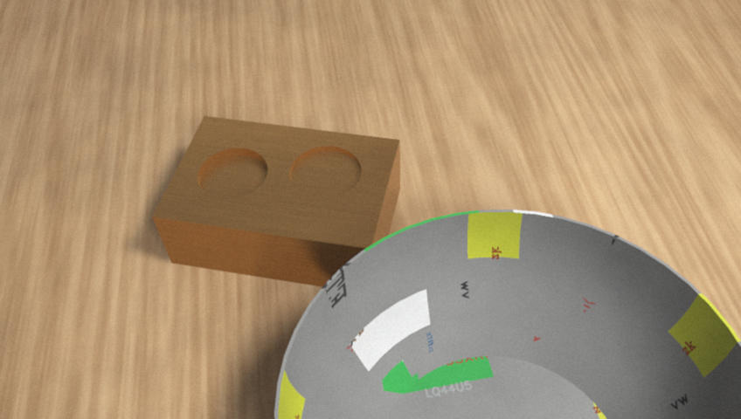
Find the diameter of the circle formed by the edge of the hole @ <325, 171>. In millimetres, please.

35

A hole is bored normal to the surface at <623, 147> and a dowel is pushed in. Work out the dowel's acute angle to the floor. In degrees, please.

90

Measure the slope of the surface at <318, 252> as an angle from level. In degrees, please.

90

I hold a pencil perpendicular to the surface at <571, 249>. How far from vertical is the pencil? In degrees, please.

79

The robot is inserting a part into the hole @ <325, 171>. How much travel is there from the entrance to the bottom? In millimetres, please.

3

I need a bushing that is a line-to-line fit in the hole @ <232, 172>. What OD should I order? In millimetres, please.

34

